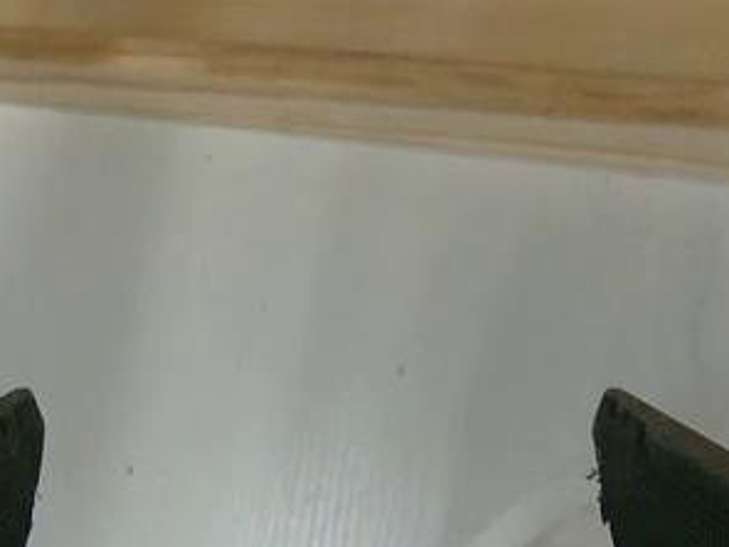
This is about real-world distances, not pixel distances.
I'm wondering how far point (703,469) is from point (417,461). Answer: 25.7 cm
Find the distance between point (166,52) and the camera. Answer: 38.1 cm
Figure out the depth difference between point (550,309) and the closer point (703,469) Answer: 25.4 cm
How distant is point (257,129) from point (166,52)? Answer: 5.3 cm
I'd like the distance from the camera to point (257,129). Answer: 41.4 cm
